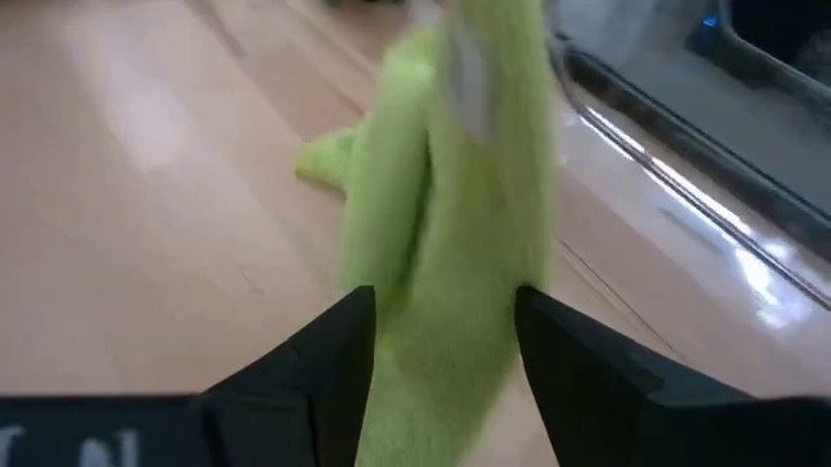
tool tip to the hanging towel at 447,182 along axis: 1.2 centimetres.
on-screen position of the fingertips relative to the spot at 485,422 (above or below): Above.
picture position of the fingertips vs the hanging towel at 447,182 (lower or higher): Lower.
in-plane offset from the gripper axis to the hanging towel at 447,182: 0.3 centimetres to the left and 3.0 centimetres up.
